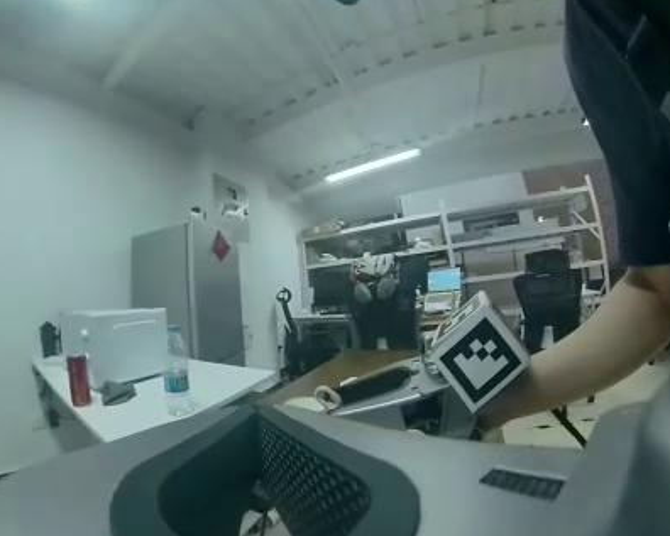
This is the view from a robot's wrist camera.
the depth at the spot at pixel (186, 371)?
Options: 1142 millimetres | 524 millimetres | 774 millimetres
524 millimetres
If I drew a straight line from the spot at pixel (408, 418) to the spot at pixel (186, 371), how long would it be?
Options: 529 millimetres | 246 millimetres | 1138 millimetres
529 millimetres
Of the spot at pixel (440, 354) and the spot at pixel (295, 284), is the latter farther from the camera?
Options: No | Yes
Yes
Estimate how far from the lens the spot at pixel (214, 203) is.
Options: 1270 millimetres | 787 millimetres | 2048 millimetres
2048 millimetres
